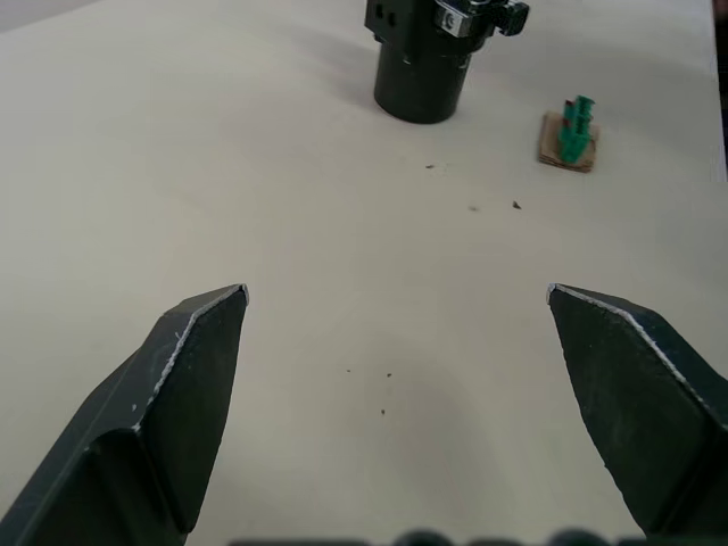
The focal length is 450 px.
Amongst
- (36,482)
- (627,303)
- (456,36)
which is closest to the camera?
(36,482)

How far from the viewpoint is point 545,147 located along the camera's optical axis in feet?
0.744

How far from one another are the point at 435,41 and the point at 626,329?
17.5cm

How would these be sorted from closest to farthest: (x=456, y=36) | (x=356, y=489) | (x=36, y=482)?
(x=36, y=482), (x=356, y=489), (x=456, y=36)

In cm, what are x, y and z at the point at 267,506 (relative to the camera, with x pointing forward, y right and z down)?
(9.3, -2.0, 5.0)

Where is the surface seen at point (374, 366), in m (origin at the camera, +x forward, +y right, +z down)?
(0.135, 0.003, 0.029)

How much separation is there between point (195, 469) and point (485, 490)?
0.073 m

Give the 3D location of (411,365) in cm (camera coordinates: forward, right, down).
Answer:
(13.8, 1.5, 2.9)

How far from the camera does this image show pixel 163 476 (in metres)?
0.061

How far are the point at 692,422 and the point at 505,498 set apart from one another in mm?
58

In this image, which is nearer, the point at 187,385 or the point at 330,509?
the point at 187,385

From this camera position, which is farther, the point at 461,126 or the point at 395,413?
the point at 461,126

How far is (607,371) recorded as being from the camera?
7.8cm

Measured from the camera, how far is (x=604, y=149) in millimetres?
236

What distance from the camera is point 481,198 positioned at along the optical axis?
20.1 centimetres

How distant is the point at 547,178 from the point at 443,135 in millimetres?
57

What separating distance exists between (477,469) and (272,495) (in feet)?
0.171

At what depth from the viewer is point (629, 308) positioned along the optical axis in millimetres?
76

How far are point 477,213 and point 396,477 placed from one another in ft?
0.392

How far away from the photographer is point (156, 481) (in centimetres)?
6.1

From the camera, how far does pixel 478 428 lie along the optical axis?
0.122 meters

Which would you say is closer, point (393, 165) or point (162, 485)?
point (162, 485)

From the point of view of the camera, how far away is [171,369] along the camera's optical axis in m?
0.064
